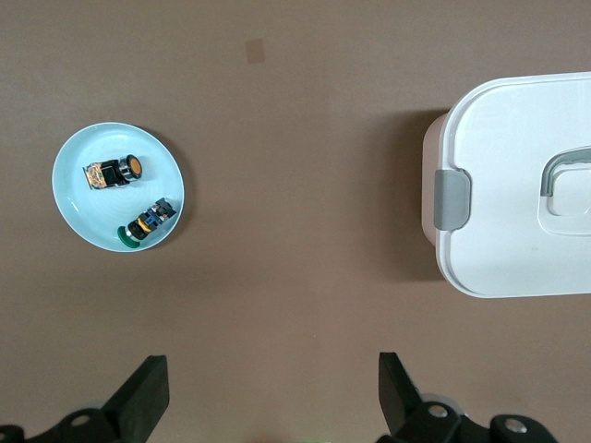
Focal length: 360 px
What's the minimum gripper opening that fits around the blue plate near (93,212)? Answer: 18.3 cm wide.
